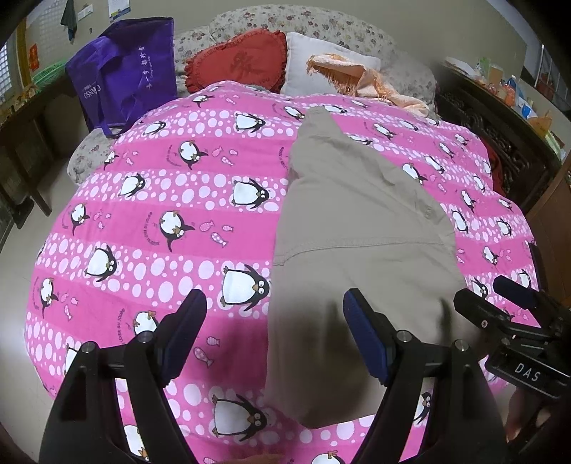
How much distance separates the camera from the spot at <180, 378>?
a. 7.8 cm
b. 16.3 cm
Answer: b.
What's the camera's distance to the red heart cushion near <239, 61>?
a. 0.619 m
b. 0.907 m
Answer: a.
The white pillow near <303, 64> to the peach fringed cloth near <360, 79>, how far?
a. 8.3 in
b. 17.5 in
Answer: a.
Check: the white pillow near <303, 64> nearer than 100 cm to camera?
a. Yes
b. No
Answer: a.
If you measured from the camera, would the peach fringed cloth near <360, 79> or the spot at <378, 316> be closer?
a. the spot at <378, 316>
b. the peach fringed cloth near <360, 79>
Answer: a.
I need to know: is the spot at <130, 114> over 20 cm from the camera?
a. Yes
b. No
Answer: a.
